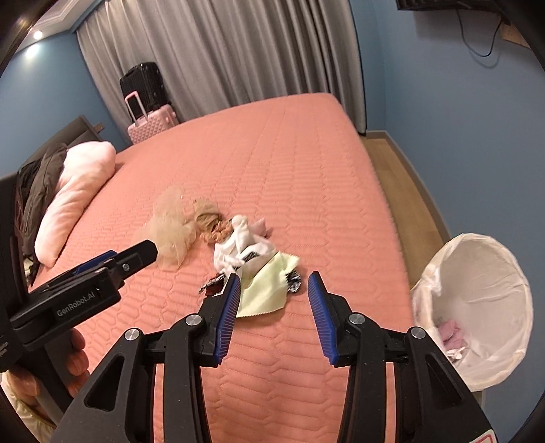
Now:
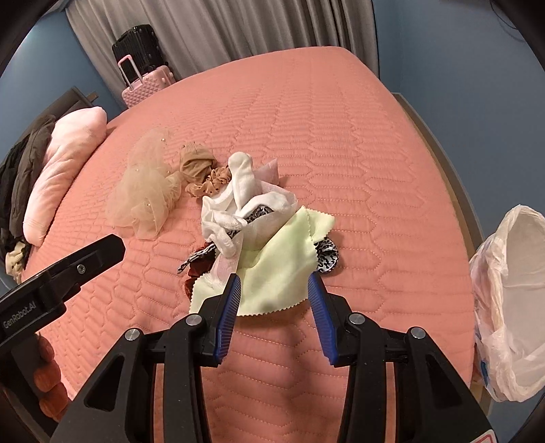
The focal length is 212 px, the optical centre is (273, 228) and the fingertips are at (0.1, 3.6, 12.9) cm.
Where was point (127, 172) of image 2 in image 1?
[153, 219]
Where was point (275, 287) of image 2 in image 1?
[260, 300]
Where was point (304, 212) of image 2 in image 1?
[279, 255]
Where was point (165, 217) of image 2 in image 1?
[184, 255]
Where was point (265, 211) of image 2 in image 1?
[255, 254]
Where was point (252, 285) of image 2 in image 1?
[246, 299]
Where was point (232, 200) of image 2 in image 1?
[234, 246]
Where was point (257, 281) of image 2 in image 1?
[249, 297]
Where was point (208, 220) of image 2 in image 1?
[220, 260]
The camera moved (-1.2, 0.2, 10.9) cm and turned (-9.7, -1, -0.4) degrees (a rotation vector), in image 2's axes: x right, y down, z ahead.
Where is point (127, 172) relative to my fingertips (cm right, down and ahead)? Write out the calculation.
In image 1: (153, 219)
Lens distortion: too large to triangulate
Depth ~ 24.5 cm
Right of the camera ~ -21.2 cm
Down from the camera ~ -8.1 cm
Offset = (right, down, depth) - fingertips = (-21.2, -8.1, 24.5) - (0.1, 3.6, 12.9) = (-21.3, -11.7, 11.6) cm
Between the fingers? no
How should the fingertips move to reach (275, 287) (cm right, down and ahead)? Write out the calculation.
In image 1: (260, 300)
Lens distortion: too large to triangulate
Depth ~ 14.3 cm
Right of the camera = (x - centre x) * depth / focal length = (275 - 273) * 14.3 / 212 = 0.1 cm
Down from the camera = (y - centre y) * depth / focal length = (287 - 228) * 14.3 / 212 = 4.0 cm
Offset = (right, down, depth) - fingertips = (0.1, 4.0, 14.3) - (0.1, 3.6, 12.9) = (0.0, 0.4, 1.4) cm
Between the fingers? maybe
